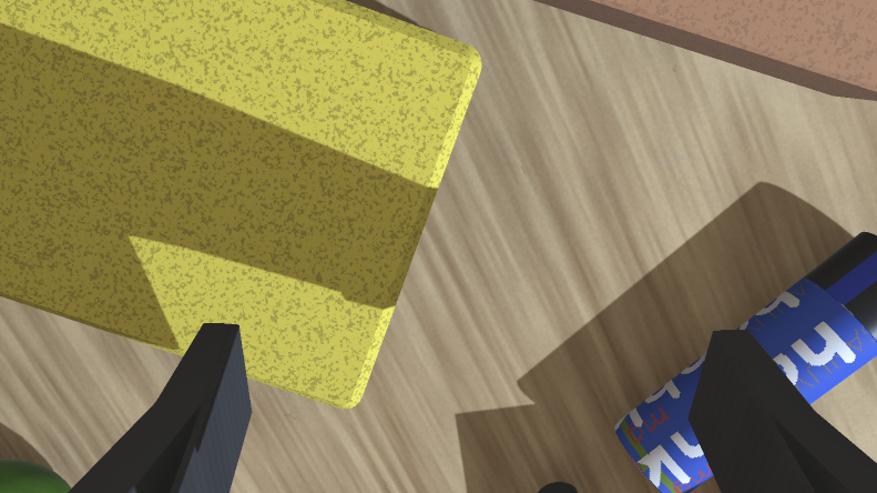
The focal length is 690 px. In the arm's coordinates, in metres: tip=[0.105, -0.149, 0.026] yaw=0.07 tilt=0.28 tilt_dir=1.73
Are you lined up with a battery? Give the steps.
Battery: pixel (798, 339)
Spot straight below the gripper: (460, 281)
Gap right in the image ≈ 0.070 m
Gap up in the image ≈ -0.005 m
Image right, in the arm's axes = (cos(yaw), sin(yaw)) = (cos(0.07), sin(0.07)) = (0.998, 0.070)
Image up, in the arm's axes = (-sin(yaw), cos(yaw)) = (-0.070, 0.998)
Move = gap right × image right + gap up × image up = 0.070 × (0.998, 0.070) + (-0.005) × (-0.070, 0.998) = (0.070, 0.000) m
Target = tip + move = (0.105, -0.149) + (0.070, 0.000) = (0.175, -0.149) m
Length of the move = √(0.070² + 0.000²) = 0.070 m
Lined up (within 0.02 m)? 0.070 ≥ 0.02, so no
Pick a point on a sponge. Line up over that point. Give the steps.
Sponge: pixel (191, 154)
Spot straight below the gripper: (460, 281)
Gap right in the image ≈ -0.051 m
Gap up in the image ≈ 0.035 m
Image right, in the arm's axes = (cos(yaw), sin(yaw)) = (cos(0.07), sin(0.07)) = (0.998, 0.070)
Image up, in the arm's axes = (-sin(yaw), cos(yaw)) = (-0.070, 0.998)
Move = gap right × image right + gap up × image up = -0.051 × (0.998, 0.070) + 0.035 × (-0.070, 0.998) = (-0.053, 0.031) m
Target = tip + move = (0.105, -0.149) + (-0.053, 0.031) = (0.052, -0.118) m
Length of the move = √((-0.053)² + 0.031²) = 0.061 m
Lined up before the move (within 0.02 m)? 0.061 ≥ 0.02, so no
